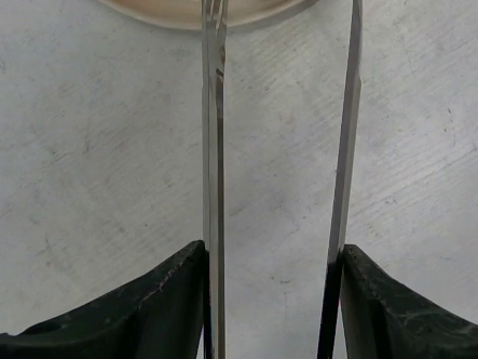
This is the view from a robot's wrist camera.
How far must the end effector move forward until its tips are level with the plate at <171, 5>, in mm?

~135 mm

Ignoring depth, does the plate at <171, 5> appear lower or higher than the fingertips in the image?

higher

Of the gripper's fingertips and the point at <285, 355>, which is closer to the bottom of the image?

the point at <285, 355>

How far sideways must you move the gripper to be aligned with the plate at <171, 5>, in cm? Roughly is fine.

left: 6 cm

